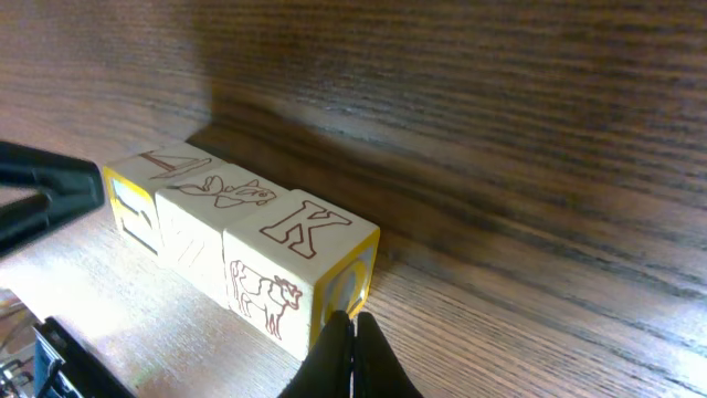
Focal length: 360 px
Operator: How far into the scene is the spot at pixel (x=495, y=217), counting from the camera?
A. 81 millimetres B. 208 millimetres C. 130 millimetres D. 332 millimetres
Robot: A
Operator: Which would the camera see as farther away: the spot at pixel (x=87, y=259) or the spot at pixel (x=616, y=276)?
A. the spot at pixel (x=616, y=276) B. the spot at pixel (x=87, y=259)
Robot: B
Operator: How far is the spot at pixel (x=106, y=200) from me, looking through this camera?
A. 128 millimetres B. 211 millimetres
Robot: B
